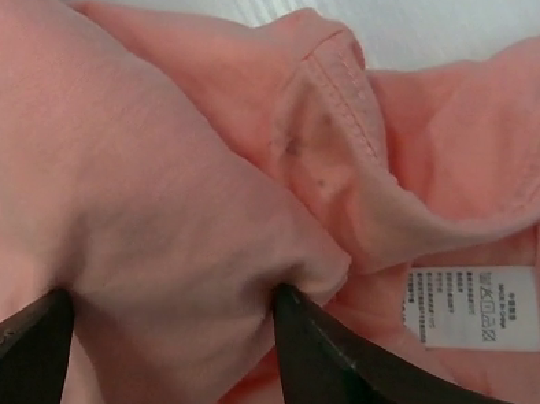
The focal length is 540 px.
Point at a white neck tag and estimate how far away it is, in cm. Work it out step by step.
Location: (473, 306)
Edge pixels: (472, 266), (472, 349)
Apparent span = 349 - 266 = 83 px
Physical span ≈ 2.5 cm
Depth = focal length × physical span / apparent span = 540 × 2.5 / 83 = 16.3 cm
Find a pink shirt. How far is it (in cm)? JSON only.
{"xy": [25, 144], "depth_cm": 13.3}
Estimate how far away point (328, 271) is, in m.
0.140
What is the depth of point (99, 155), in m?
0.128
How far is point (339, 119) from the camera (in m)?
0.133
